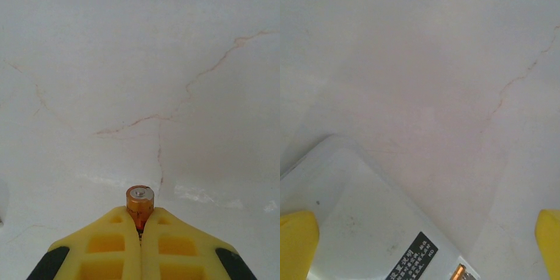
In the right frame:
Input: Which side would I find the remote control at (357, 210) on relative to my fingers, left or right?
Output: left
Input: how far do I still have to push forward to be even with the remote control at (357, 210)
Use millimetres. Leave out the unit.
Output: 10
